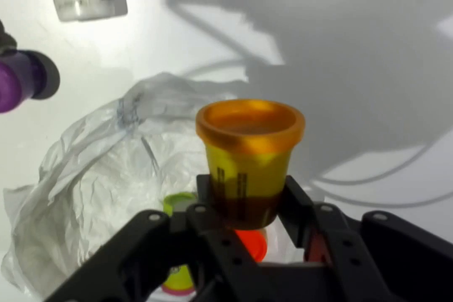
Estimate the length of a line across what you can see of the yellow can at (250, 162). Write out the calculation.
Actual size ≈ 6.7 cm
Endpoints: (250, 99), (250, 229)
Apparent size = 229 - 99 = 130 px
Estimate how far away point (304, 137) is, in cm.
33.0
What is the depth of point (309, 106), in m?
0.316
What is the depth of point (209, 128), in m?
0.134
